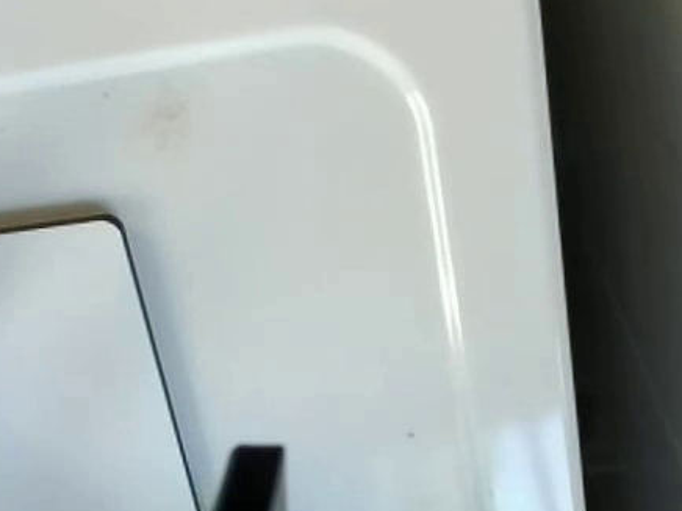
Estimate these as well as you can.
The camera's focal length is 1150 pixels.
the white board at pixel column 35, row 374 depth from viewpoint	0.396 m
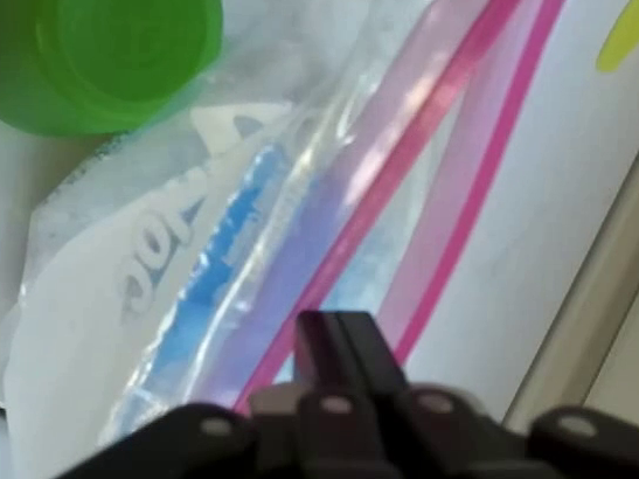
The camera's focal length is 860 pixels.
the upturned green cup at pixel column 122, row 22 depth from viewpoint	0.226 m
